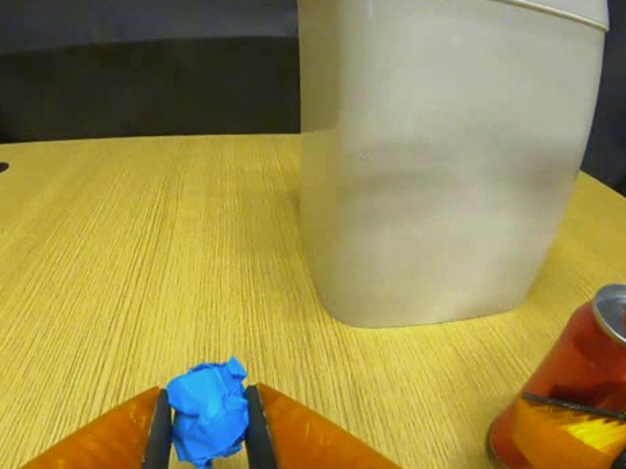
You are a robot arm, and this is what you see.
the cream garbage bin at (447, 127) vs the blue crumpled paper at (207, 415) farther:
The cream garbage bin
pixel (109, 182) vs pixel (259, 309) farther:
Pixel (109, 182)
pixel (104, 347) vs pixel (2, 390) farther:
Pixel (104, 347)
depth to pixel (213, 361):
246 mm
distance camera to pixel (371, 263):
260 mm
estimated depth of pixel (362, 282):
268 mm
